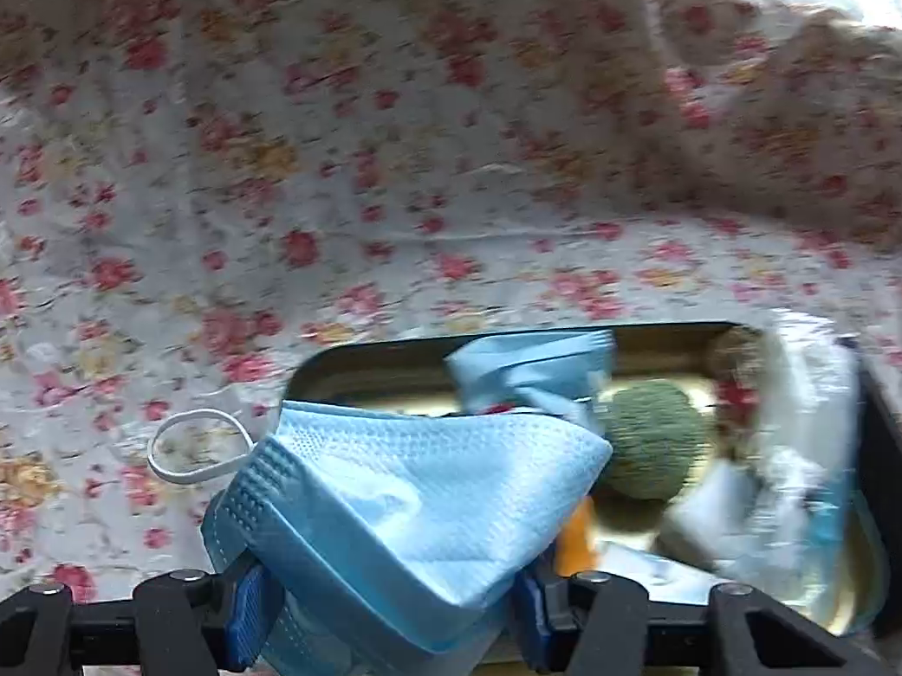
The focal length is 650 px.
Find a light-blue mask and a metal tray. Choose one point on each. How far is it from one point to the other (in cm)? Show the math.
Light-blue mask: pixel (555, 372), depth ≈ 31.1 cm
Metal tray: pixel (401, 376), depth ≈ 36.1 cm
Difference in the image plane ≈ 7.5 cm
Depth difference = 36.1 - 31.1 = 5.0 cm
Total distance = √(difference in the image plane² + depth difference²) = √(7.5² + 5.0²) = 9.0 cm
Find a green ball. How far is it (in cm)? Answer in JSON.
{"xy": [652, 422], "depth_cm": 29.6}
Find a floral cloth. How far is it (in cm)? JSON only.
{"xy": [156, 118], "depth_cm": 36.2}
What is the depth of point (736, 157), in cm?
45.6
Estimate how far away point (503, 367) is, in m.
0.310
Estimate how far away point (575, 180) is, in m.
0.463
